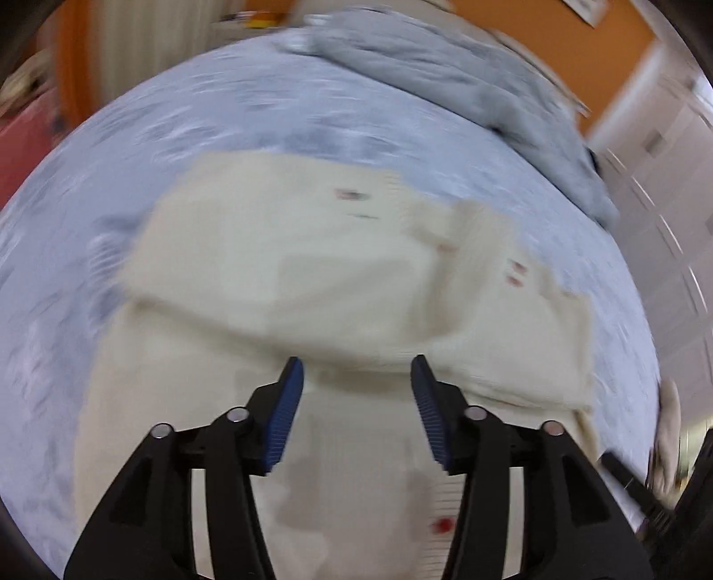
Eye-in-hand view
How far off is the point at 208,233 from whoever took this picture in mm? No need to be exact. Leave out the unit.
193
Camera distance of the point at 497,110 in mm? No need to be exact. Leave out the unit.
636
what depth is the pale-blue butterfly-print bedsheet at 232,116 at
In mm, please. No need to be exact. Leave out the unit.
306
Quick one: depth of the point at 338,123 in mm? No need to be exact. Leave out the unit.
378
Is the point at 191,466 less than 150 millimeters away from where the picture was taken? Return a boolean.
True
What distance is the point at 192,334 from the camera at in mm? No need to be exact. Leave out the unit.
163
